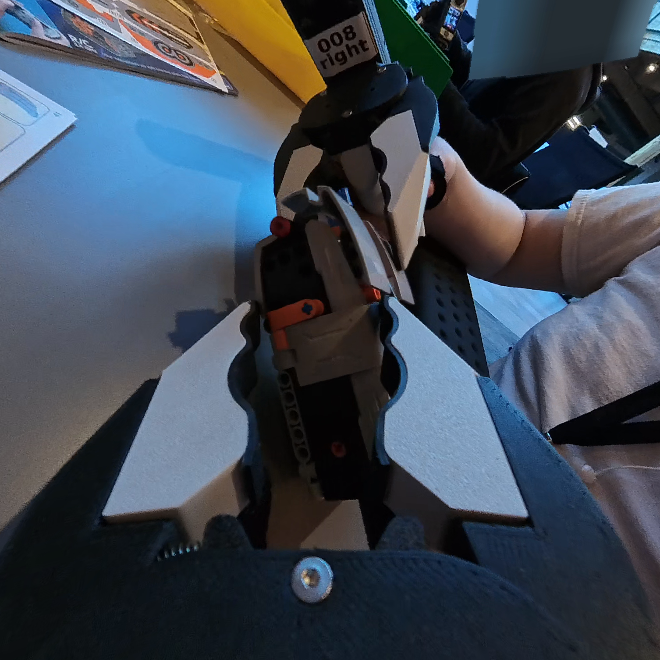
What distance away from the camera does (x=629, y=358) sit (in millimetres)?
282

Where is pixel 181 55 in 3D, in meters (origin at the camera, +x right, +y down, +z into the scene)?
(-0.128, -0.235, 0.302)

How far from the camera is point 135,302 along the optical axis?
0.16 meters

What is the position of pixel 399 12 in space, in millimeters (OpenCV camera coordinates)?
(132, -608, 685)

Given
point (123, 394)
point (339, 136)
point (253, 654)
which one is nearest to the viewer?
point (253, 654)

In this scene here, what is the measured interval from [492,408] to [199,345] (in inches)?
3.18

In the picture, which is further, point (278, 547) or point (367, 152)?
point (367, 152)

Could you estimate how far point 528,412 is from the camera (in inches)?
12.41

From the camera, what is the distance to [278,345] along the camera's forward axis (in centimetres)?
13.6

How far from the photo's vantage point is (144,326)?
0.16 meters

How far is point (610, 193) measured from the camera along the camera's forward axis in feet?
1.26

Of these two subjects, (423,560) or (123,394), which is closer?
(423,560)

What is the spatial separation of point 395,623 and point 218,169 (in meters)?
0.28

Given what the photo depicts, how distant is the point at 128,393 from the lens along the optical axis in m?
0.14

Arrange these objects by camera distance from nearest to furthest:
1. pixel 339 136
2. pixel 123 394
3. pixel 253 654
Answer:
pixel 253 654 → pixel 123 394 → pixel 339 136

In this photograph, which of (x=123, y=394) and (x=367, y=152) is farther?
(x=367, y=152)

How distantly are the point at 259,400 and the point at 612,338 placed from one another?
29.8cm

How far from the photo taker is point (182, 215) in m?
0.21

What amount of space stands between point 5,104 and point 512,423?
0.25 meters

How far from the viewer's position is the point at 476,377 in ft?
0.30

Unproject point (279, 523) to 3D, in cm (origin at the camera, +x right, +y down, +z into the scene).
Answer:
(-2.2, 8.3, 15.0)

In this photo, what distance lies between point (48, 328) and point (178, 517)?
0.11 metres

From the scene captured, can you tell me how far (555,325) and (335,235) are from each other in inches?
12.06
